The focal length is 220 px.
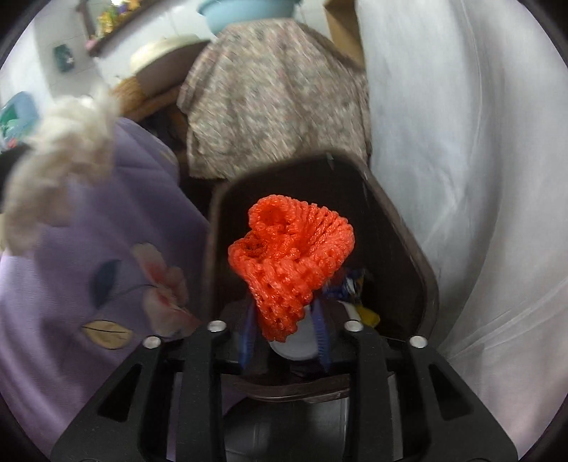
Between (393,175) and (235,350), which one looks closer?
(235,350)

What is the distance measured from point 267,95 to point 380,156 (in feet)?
1.26

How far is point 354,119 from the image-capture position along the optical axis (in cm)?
56.0

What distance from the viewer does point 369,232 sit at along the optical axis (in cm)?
27.4

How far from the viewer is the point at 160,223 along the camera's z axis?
278 millimetres

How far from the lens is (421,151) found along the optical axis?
0.20 metres

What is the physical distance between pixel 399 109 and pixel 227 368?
29.5cm

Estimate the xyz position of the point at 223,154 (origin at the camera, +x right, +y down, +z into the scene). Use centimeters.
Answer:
(-19.4, -24.4, 65.1)

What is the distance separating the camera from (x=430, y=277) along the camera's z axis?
6.12 inches

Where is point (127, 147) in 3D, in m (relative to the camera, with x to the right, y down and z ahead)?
(-0.210, -0.110, 0.220)

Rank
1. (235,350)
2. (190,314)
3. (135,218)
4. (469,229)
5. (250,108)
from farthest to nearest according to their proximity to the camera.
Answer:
(250,108), (190,314), (135,218), (469,229), (235,350)

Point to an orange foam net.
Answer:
(291, 256)

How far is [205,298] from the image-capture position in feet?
0.66

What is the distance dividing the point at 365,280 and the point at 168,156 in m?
0.43

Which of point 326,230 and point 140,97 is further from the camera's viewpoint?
point 140,97

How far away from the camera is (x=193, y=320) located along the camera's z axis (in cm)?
25.7

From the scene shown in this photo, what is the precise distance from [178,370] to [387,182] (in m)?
0.33

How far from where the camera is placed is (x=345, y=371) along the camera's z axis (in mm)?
66
